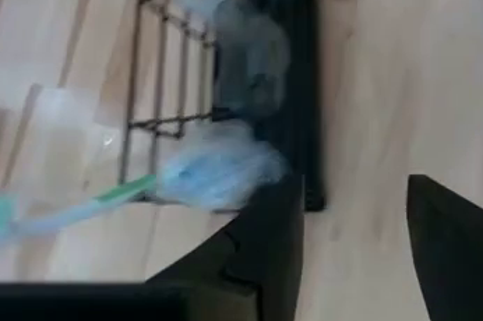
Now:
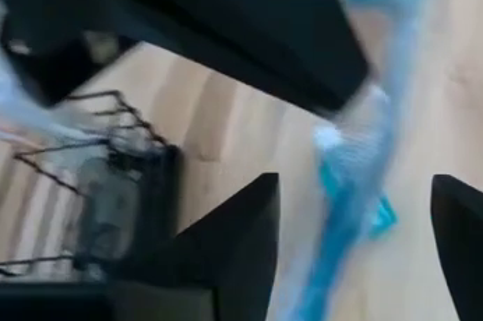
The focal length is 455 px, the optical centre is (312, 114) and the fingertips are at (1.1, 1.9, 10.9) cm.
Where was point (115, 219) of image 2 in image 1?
[269, 69]
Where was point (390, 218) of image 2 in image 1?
out of view
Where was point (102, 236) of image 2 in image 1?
[256, 89]
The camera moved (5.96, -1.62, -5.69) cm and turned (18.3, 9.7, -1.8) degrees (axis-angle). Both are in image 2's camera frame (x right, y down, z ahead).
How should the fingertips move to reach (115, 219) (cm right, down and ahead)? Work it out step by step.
In image 1: (269, 69)
Lens distortion: small
Without the rotation = (269, 69) rotated by (-18.3, -9.7, 1.8) degrees = (186, 215)
Shift in x = 186 - 115 = 71 px
Pixels from centre = 186 - 312 = -126 px
Depth = (focal length * move right - pixels from centre * move ahead) / shift = (455 * 5.96 - (-126) * (-5.69)) / 71 = (2711.8 - 716.94) / 71 = 1994.86 / 71 = 28.1 cm
Right of the camera = (x - centre x) * depth / focal length = (115 - 312) * 28.1 / 455 = -12.2 cm
Down from the camera = (y - centre y) * depth / focal length = (219 - 114) * 28.1 / 455 = 6.5 cm
Offset = (right, down, depth) - fingertips = (-12.2, 6.5, 28.1) - (1.1, 1.9, 10.9) = (-13.3, 4.6, 17.2) cm
Between the fingers? no
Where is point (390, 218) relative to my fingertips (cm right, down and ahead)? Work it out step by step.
In image 1: out of view, so can't triangulate
Estimated depth ≈ 31.5 cm
Right of the camera = (x - centre x) * depth / focal length = (390 - 312) * 31.5 / 455 = 5.4 cm
Down from the camera = (y - centre y) * depth / focal length = (218 - 114) * 31.5 / 455 = 7.2 cm
Offset = (right, down, depth) - fingertips = (5.4, 7.2, 31.5) - (1.1, 1.9, 10.9) = (4.3, 5.3, 20.6) cm
Between the fingers? no
